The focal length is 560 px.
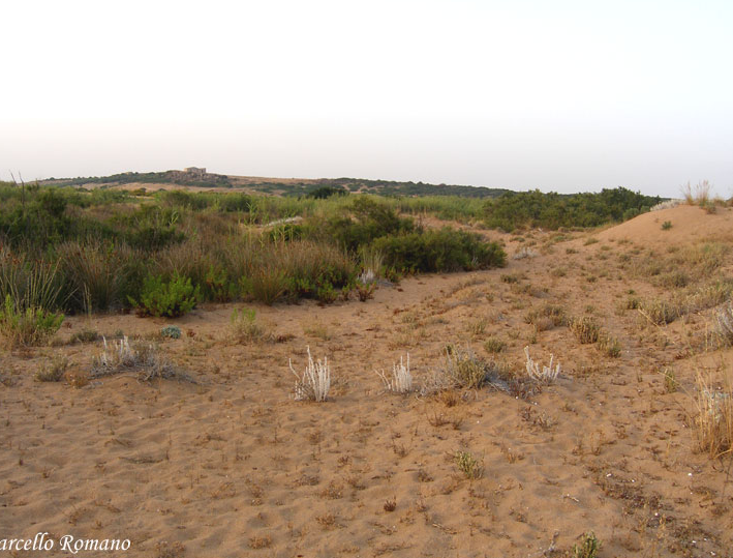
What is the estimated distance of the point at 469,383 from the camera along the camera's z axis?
491 centimetres

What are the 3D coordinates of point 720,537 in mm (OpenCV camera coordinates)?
(1750, 1282, 2860)

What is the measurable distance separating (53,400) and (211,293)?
4454mm

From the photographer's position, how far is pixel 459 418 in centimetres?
435

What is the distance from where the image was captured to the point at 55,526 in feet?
9.36

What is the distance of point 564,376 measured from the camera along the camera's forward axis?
5298 millimetres

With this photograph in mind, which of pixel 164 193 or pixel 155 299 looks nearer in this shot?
pixel 155 299

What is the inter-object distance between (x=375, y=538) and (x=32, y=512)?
1849 millimetres

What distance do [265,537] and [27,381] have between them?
10.5 ft

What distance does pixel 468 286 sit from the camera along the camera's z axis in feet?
33.9

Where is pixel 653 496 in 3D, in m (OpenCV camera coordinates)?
(1.64, 1.24, 3.28)

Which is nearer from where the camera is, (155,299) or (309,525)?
(309,525)

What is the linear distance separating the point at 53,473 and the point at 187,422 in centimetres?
107

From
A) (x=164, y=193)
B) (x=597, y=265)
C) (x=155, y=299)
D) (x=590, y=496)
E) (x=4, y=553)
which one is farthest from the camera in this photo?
(x=164, y=193)

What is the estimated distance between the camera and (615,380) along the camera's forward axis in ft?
17.1

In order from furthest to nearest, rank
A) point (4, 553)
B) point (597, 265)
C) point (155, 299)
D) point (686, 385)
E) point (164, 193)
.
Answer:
point (164, 193) > point (597, 265) > point (155, 299) > point (686, 385) > point (4, 553)

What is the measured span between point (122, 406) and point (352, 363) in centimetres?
239

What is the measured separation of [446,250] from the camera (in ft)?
41.0

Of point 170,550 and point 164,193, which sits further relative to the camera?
point 164,193

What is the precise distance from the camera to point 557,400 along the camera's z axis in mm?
4712

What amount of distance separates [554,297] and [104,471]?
7653mm

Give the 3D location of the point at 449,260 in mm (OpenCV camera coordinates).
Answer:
(1813, -407, 12482)

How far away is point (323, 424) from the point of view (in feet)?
14.4
